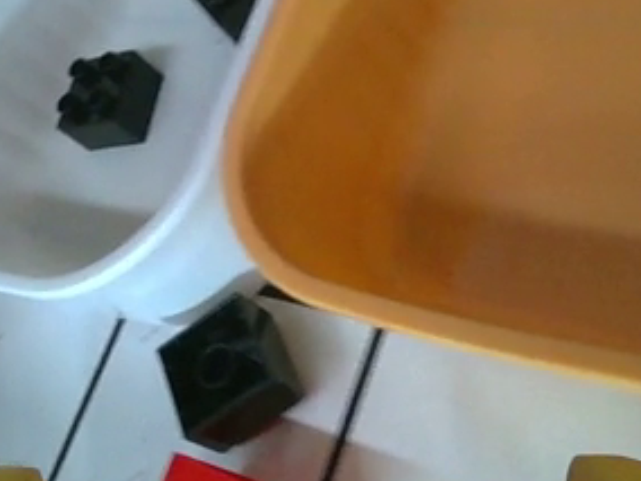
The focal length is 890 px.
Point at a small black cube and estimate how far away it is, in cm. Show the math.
Pixel: (233, 380)
Edges: (173, 402), (285, 346)
Size in pixels = sqrt((285 - 173)^2 + (402 - 346)^2) = 125 px
Physical size: about 3.5 cm
Depth = focal length * physical size / size in pixels = 890 * 3.5 / 125 = 24.9 cm
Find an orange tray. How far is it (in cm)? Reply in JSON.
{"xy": [626, 86], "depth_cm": 24.4}
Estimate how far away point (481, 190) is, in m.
0.25
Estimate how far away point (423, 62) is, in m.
0.28
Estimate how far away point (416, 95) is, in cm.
27.5
